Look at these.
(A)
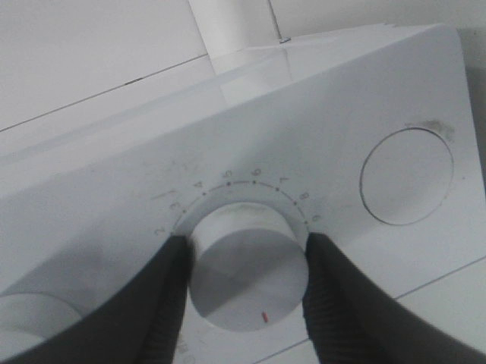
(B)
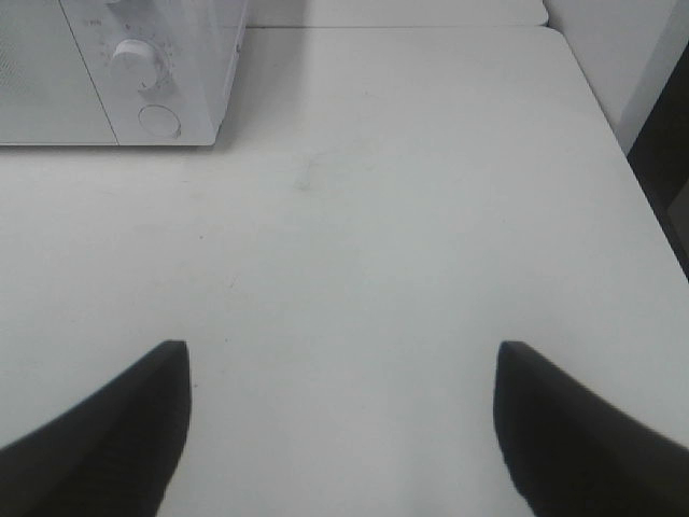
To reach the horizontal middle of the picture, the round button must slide right.
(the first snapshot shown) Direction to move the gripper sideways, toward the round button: right.
